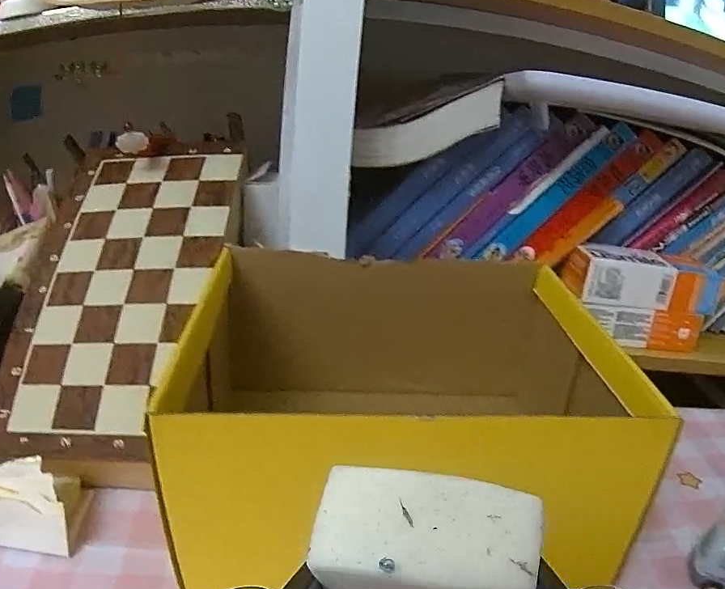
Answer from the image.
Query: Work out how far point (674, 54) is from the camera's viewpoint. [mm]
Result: approximately 480 mm
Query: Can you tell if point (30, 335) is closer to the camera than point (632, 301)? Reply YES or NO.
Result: YES
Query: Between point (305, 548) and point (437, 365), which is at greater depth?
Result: point (437, 365)
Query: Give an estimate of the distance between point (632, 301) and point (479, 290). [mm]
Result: approximately 154 mm
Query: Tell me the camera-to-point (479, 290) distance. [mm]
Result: approximately 446 mm
